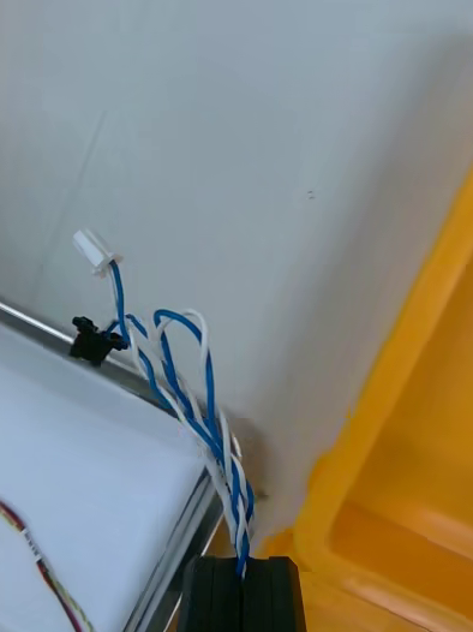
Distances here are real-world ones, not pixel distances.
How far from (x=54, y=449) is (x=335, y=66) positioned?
29.9 centimetres

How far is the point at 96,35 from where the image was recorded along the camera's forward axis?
29.9cm

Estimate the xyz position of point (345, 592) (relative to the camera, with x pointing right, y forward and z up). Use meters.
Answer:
(0.055, 0.230, -0.140)

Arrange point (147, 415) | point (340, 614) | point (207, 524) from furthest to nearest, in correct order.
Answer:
1. point (147, 415)
2. point (207, 524)
3. point (340, 614)

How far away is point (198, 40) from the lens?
291 millimetres

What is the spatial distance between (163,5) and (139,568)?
359 millimetres

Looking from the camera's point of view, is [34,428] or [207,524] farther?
[34,428]

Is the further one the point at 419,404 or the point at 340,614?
the point at 419,404

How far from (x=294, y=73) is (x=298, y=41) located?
0.72 inches

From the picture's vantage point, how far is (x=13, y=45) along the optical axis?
30.8 cm

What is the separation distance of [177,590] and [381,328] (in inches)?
8.06

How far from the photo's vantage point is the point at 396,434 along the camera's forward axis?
28.7 centimetres

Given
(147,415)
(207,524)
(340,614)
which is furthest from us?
(147,415)

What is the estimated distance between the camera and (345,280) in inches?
11.31

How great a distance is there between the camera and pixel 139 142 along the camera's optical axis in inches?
11.78

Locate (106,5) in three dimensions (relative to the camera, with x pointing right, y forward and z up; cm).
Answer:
(-7.9, 29.7, 18.9)

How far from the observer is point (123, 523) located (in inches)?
12.28

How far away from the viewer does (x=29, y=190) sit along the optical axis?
1.022 feet

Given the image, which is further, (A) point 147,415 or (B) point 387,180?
(A) point 147,415

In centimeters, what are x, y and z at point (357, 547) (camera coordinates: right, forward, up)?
(6.4, 24.5, -12.4)

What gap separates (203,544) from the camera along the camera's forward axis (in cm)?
27.7

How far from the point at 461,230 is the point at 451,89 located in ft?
0.360

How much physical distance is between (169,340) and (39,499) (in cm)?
14.4
